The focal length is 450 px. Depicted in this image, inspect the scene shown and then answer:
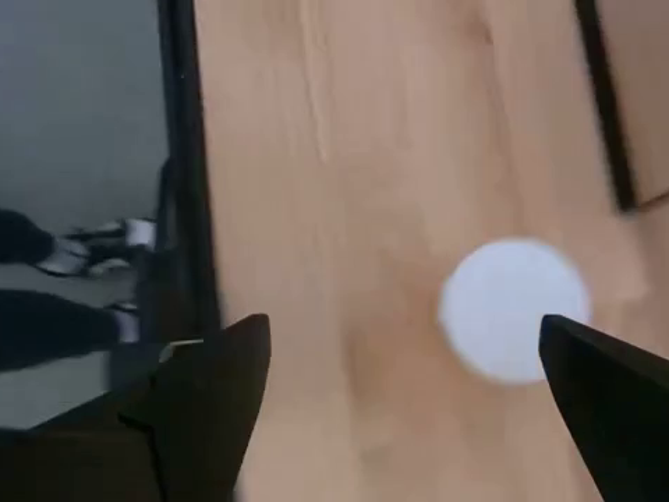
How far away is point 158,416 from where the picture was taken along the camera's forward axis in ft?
0.205

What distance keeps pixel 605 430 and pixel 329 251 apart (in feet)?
0.490

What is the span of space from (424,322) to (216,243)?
0.350 ft

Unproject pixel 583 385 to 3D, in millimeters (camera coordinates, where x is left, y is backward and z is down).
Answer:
(-49, -84, 26)

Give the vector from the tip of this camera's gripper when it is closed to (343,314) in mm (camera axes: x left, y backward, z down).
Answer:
(14, -101, 10)

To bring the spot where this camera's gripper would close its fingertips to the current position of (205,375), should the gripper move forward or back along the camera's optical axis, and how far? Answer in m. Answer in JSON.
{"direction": "back", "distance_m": 0.033}

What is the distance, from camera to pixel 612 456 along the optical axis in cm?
7.6

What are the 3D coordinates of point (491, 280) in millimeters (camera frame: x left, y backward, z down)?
(-48, -136, 9)

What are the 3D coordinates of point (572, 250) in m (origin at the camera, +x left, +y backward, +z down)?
(-0.107, -0.195, 0.000)

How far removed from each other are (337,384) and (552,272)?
10.9 centimetres

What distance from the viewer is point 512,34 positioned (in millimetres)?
215

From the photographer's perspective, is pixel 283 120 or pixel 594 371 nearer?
pixel 594 371

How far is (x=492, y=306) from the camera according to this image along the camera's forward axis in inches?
5.31

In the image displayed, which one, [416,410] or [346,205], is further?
[346,205]

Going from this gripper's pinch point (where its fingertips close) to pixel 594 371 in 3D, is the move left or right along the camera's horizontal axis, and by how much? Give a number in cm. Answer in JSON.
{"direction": "right", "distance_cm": 3.0}

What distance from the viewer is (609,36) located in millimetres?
207

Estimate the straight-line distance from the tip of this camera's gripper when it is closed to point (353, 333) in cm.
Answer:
10.1

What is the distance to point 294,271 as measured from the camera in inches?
8.49

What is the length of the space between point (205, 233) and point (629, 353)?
7.51 inches

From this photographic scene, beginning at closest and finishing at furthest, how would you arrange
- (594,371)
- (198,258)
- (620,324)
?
(594,371), (620,324), (198,258)

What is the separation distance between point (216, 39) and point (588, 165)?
198 mm

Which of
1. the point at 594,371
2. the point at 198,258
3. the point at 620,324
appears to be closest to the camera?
the point at 594,371

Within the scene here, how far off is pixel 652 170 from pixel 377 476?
0.185 meters

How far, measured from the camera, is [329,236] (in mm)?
215

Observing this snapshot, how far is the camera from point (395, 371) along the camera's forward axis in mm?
201

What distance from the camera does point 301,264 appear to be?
216 mm
